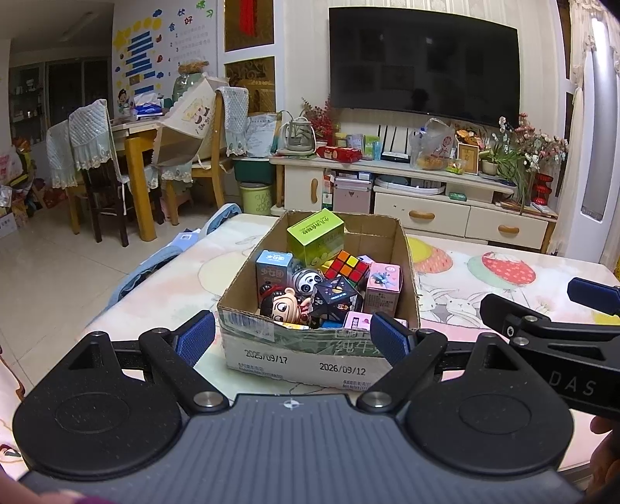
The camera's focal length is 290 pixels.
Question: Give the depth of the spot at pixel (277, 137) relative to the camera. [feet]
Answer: around 5.5 feet

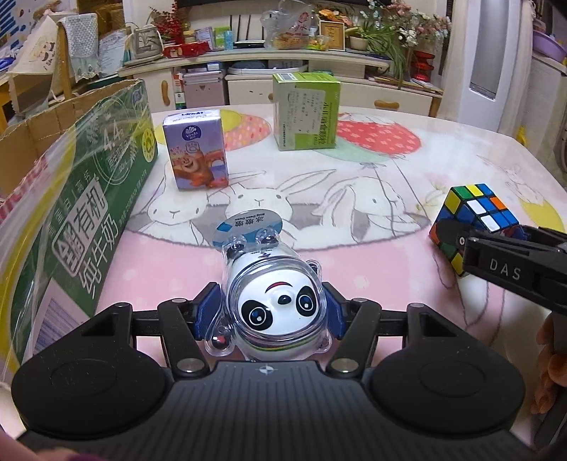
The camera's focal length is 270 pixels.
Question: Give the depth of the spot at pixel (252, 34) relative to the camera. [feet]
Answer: around 3.7 feet

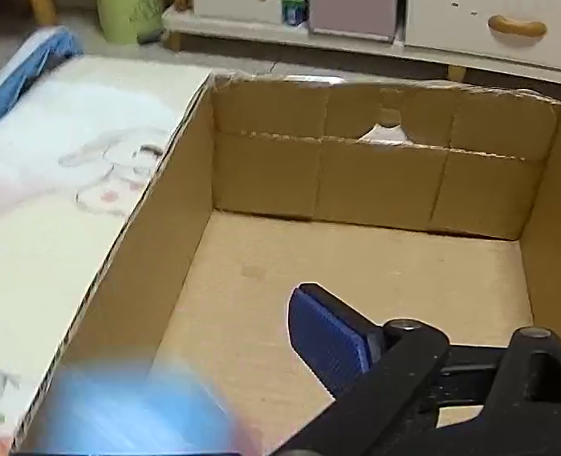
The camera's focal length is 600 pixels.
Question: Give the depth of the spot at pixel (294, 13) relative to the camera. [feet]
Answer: around 4.5 feet

